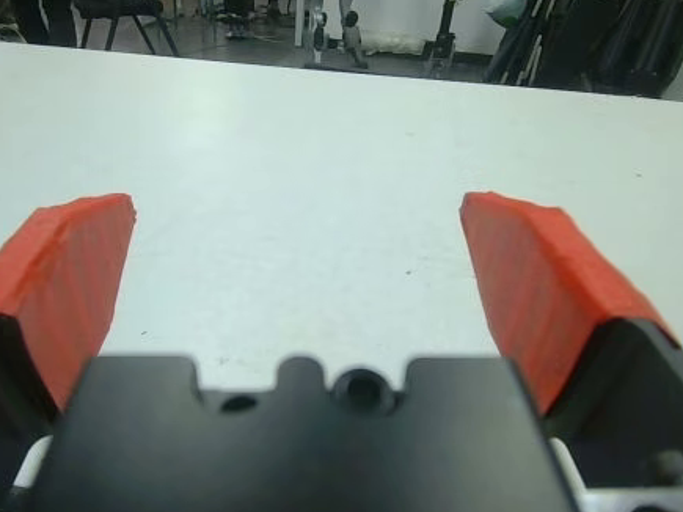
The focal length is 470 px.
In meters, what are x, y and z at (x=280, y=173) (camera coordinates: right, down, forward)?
(-0.049, -0.065, 0.368)

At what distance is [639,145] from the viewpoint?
47.2 cm

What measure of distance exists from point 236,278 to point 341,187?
13.0cm

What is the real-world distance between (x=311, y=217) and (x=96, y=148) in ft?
0.681

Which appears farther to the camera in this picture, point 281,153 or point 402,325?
point 281,153

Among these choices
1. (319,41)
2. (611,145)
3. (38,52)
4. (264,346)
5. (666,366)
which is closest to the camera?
(666,366)

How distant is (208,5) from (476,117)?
3.456m

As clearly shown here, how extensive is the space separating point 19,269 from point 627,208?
39.5 centimetres

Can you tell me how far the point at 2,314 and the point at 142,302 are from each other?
17.8 cm

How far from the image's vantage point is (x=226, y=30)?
336.3 cm

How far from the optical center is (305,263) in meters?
0.277

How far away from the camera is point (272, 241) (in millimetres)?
291

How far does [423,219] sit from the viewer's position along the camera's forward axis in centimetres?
32.9

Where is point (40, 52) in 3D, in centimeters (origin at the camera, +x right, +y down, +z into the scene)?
(-41.5, -28.1, 60.3)

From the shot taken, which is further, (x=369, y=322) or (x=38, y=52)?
(x=38, y=52)

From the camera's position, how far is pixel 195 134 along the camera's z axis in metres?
0.416

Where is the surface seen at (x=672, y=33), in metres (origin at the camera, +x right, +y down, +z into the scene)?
(1.462, -0.986, 2.189)

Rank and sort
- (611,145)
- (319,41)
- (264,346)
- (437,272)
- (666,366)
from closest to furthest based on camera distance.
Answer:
(666,366) < (264,346) < (437,272) < (611,145) < (319,41)

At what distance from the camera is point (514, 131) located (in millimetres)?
478

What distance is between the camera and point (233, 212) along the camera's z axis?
0.314 meters

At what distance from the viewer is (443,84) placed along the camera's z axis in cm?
59.0

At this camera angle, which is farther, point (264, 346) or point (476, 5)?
point (476, 5)

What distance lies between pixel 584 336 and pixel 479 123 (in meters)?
0.447
